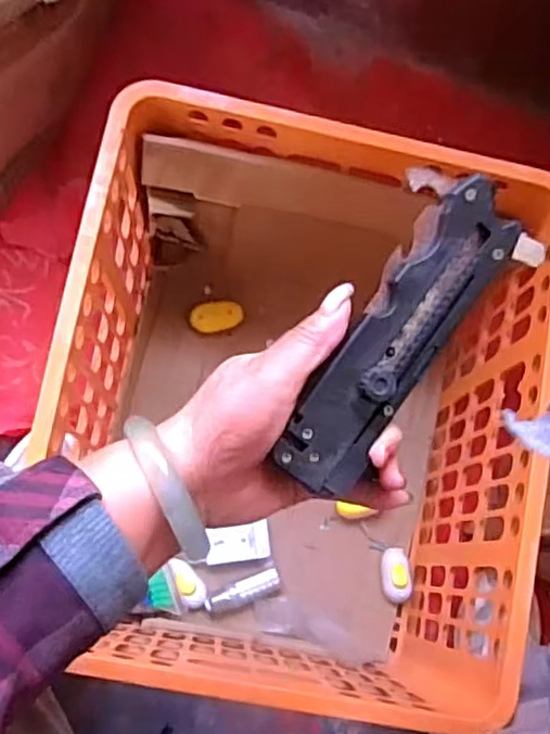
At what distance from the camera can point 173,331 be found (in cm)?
84.6

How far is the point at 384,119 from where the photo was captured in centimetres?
103.8

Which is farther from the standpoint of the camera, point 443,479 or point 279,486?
point 443,479

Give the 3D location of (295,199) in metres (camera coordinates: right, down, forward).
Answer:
(0.020, -0.148, 0.682)

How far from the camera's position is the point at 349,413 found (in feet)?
1.10

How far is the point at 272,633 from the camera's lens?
0.74 metres

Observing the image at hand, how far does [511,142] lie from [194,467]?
2.782ft

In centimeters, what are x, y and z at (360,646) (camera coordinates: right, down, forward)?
(9.7, 31.9, 75.8)

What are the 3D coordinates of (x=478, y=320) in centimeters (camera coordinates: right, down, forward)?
(21.9, -4.3, 76.8)

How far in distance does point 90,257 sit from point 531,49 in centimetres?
66.6

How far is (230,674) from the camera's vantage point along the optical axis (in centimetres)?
51.7

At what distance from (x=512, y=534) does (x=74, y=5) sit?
622 mm

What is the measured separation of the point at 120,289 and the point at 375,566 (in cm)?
40.8

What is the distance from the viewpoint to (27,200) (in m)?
0.89

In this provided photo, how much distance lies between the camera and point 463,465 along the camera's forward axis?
70.2cm

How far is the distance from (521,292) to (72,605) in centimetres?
52.8

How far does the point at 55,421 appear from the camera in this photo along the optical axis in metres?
0.54

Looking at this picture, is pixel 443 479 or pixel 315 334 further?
pixel 443 479

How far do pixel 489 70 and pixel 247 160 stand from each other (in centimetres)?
47.6

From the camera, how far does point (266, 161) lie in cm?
66.7
